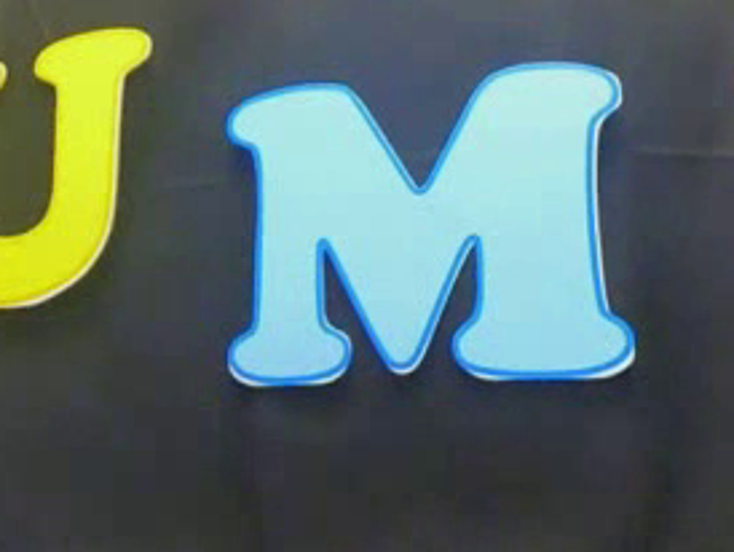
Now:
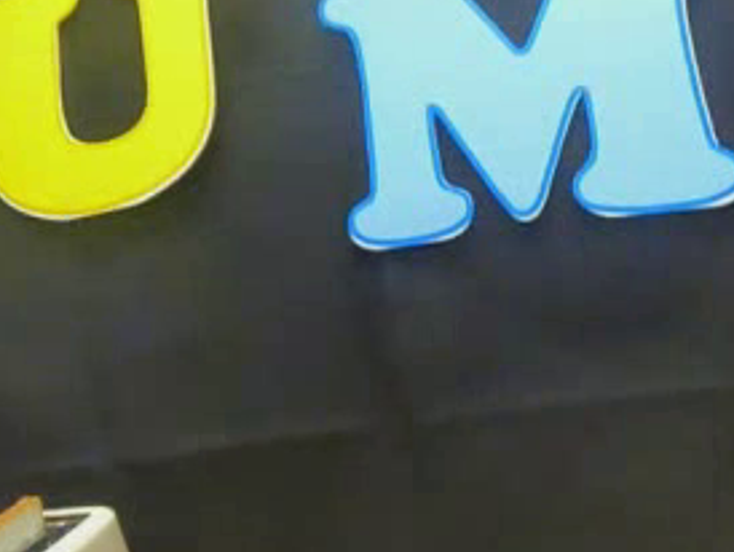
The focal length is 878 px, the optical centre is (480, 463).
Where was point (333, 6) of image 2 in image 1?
[242, 121]
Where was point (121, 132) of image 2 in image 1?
[25, 229]
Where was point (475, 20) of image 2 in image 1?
[379, 151]
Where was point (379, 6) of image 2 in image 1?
[286, 126]
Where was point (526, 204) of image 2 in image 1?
[403, 357]
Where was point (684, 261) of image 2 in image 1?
[559, 429]
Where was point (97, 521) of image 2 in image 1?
out of view
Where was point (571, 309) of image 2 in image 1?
[438, 468]
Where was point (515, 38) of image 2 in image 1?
[416, 175]
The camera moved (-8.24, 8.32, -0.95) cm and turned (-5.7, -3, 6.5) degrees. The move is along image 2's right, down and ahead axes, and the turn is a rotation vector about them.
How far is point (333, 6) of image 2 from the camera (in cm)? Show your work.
Match in image 1: (242, 121)
Lens distortion: too large to triangulate
Depth by eye: about 68.7 cm
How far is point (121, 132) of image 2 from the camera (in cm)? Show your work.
Match in image 1: (25, 229)
Lens distortion: too large to triangulate
Depth by eye: about 73.3 cm
